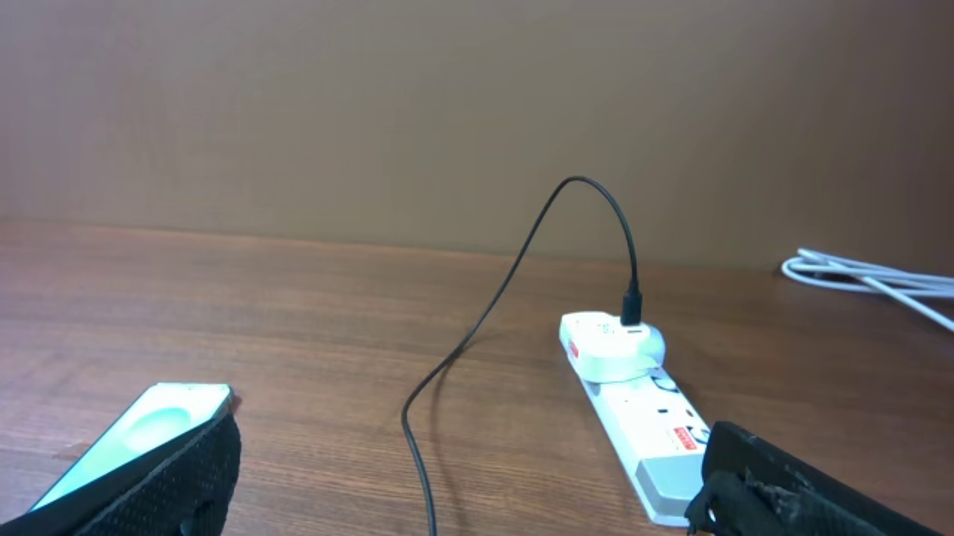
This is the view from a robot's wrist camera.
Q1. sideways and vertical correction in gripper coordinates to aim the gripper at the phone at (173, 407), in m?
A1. It's 0.221 meters left and 0.170 meters down in the gripper's frame.

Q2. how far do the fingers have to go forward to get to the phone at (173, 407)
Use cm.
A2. The phone at (173, 407): 20.4 centimeters.

